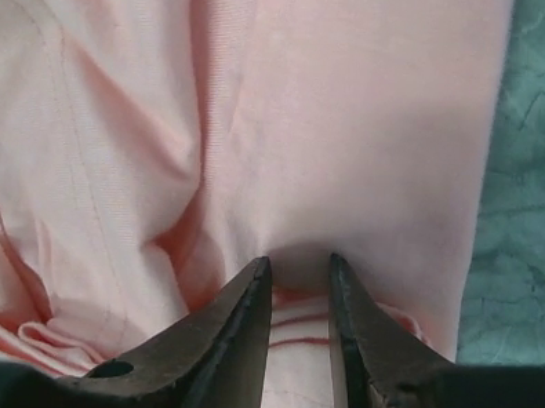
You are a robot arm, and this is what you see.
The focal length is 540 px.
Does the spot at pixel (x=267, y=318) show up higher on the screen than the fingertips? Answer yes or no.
no
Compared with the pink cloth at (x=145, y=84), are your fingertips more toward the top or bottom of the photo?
bottom
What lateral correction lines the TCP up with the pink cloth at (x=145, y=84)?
left: 0.037 metres
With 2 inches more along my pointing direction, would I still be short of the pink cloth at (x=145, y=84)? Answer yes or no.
no
